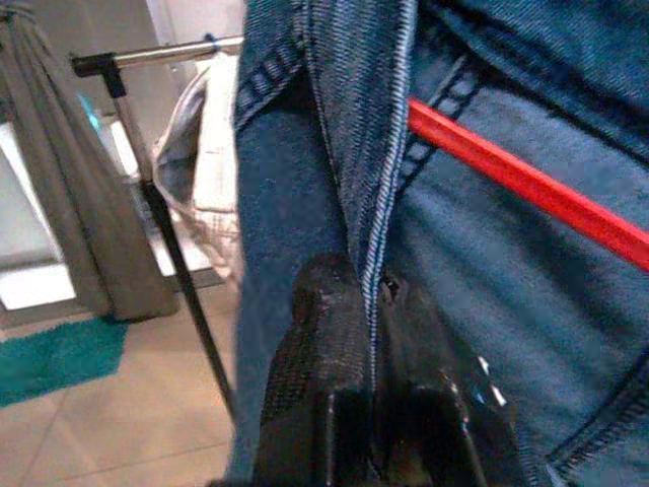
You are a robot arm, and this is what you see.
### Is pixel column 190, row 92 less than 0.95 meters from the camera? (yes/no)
Yes

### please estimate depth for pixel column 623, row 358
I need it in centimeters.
10.4 centimeters

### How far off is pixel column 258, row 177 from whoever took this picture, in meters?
0.140 meters

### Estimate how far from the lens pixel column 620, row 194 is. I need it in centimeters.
9.3 centimeters

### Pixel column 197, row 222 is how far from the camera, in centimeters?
53.4 centimeters

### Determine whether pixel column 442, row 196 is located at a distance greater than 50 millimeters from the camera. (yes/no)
Yes

